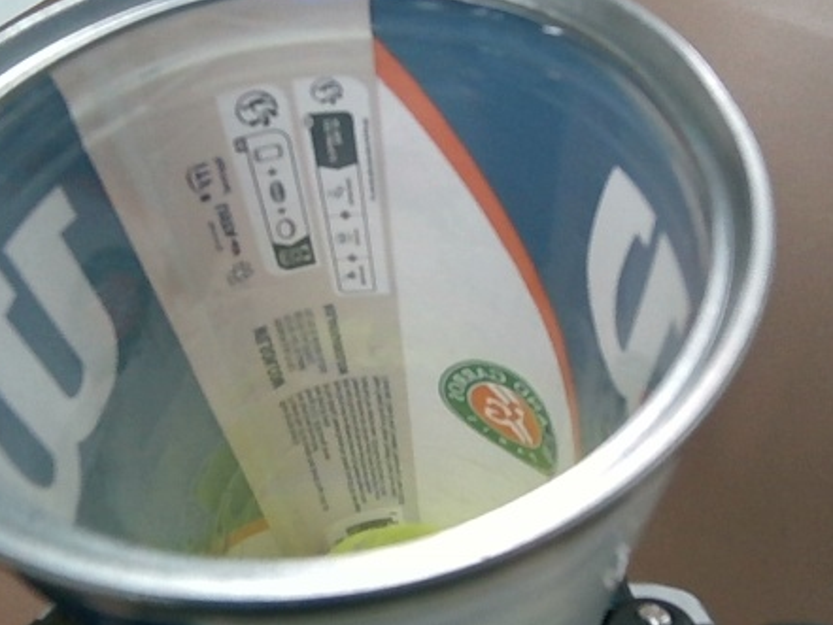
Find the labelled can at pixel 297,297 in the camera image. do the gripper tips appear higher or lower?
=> lower
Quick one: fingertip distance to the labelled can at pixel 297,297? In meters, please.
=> 0.064 meters
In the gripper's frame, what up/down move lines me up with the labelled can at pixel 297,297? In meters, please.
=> up by 0.059 meters
